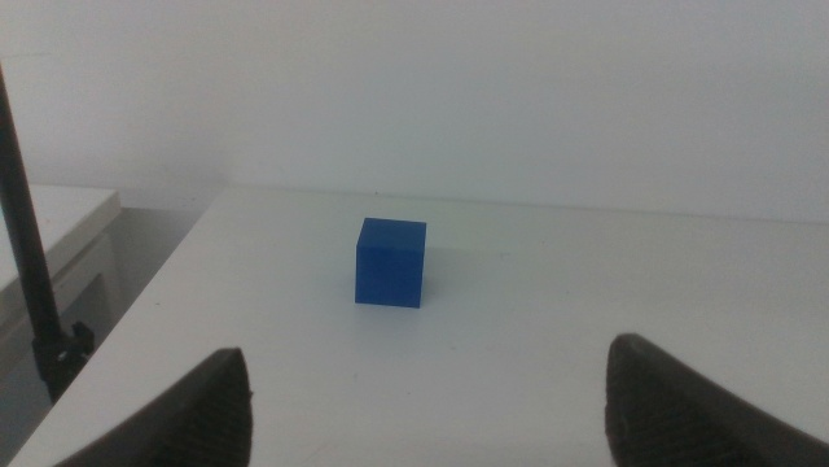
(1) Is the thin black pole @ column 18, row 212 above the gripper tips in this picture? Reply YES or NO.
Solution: YES
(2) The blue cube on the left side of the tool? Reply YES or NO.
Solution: YES
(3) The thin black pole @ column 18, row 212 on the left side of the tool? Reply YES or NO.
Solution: YES
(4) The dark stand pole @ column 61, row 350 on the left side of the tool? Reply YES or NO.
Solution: YES
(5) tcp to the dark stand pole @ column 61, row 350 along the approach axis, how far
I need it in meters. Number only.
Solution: 0.293
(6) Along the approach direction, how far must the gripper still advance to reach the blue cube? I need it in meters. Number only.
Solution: 0.315
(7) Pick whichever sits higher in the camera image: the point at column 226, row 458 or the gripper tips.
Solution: the gripper tips
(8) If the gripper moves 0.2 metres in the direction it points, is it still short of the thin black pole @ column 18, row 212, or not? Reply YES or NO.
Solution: YES
